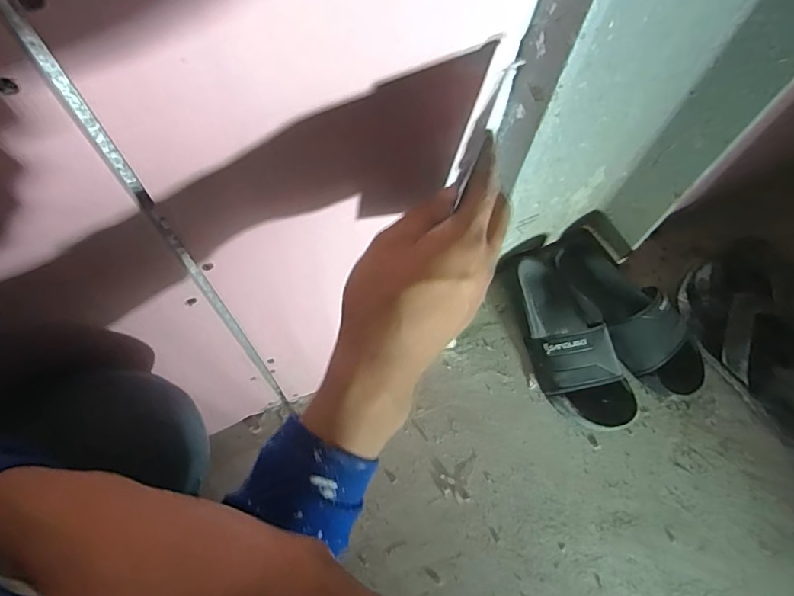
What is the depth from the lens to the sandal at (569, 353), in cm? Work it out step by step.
Opposite edges: (531, 255), (601, 428)
Actual size across the view ≈ 26.3 cm
Apparent size = √((601 - 531)² + (428 - 255)²) = 187 px
Focal length ≈ 480 px
Depth = focal length × actual size / apparent size = 480 × 26.3 / 187 = 67.5 cm
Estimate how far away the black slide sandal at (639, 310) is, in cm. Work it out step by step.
Opposite edges: (582, 241), (687, 395)
Actual size across the view ≈ 27.2 cm
Apparent size = √((687 - 582)² + (395 - 241)²) = 186 px
Depth = focal length × actual size / apparent size = 480 × 27.2 / 186 = 70.2 cm
